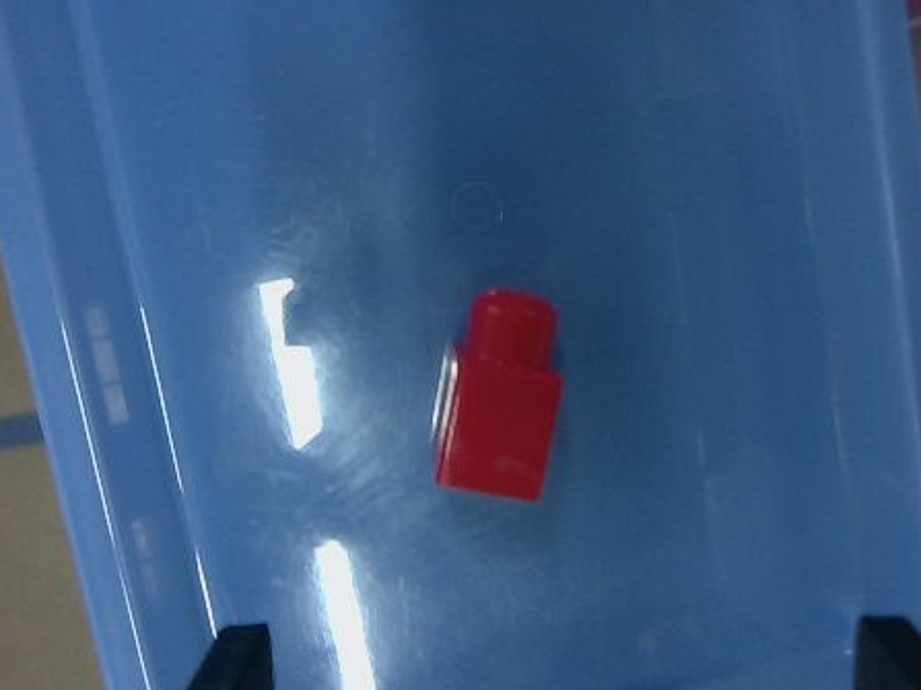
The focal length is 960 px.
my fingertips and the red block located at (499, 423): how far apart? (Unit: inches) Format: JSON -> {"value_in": 4.7}
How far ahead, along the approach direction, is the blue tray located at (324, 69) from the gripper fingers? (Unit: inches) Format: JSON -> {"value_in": 5.5}
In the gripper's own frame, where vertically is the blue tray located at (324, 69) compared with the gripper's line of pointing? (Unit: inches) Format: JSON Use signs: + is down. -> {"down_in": -4.4}
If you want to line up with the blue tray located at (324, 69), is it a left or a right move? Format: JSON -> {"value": "left"}
